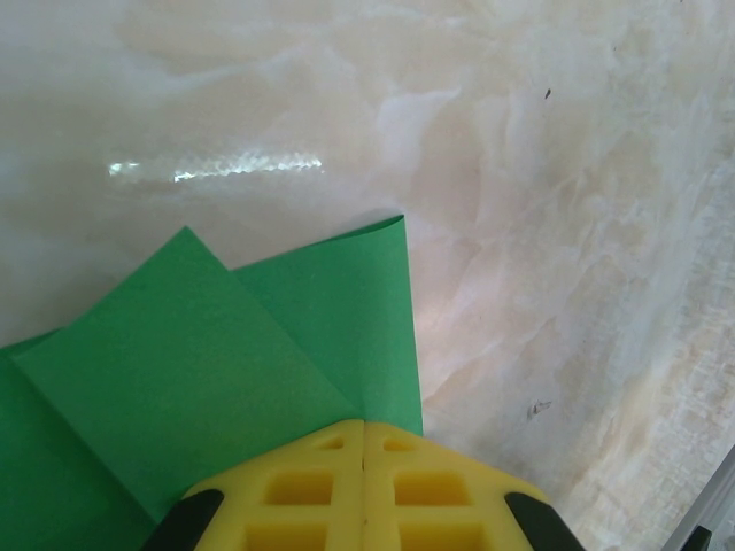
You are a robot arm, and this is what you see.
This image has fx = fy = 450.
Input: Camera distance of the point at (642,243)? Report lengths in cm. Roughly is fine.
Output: 17 centimetres
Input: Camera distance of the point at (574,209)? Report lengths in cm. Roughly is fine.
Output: 13 centimetres
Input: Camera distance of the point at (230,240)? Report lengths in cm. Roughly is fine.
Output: 7 centimetres
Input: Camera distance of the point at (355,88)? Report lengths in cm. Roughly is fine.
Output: 7 centimetres
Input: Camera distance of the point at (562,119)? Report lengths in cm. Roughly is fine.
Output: 11 centimetres
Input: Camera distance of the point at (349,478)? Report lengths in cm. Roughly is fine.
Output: 7 centimetres
